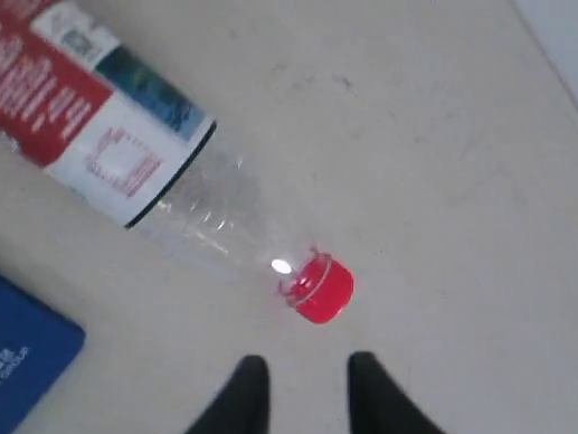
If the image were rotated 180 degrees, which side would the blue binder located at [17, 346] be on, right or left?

right

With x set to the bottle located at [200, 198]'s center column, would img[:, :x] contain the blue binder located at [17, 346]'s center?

yes

